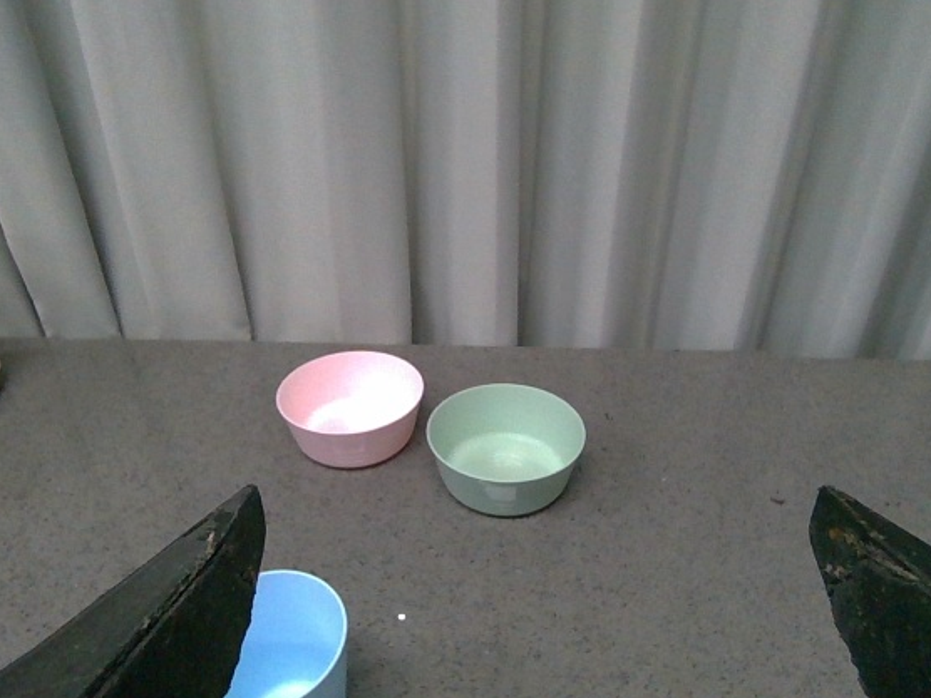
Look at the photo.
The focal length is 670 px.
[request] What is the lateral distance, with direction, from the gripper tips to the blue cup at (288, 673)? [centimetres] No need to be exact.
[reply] 11 centimetres to the left.
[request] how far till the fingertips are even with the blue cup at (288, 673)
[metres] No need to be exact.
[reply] About 0.15 metres.
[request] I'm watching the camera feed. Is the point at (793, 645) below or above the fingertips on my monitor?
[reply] Below.
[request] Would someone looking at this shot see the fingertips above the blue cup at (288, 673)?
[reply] Yes.
